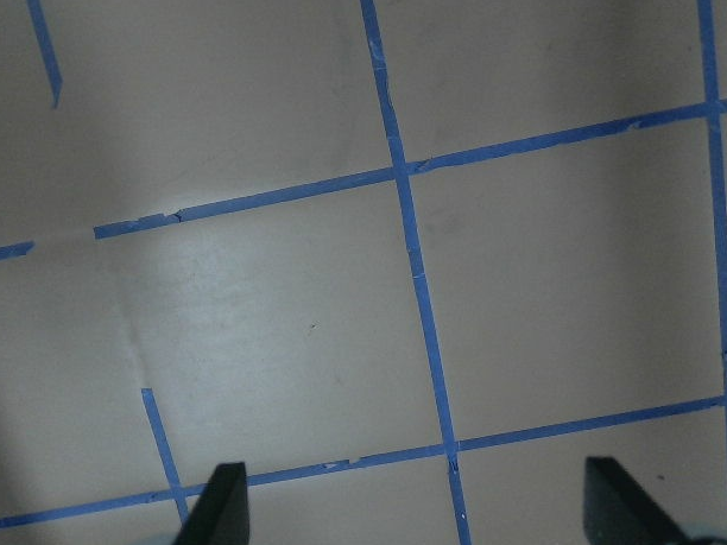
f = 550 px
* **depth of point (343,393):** 46.8 cm
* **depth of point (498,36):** 40.1 cm
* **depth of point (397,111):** 41.6 cm
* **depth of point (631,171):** 41.9 cm
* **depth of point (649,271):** 43.6 cm
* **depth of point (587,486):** 14.1 cm
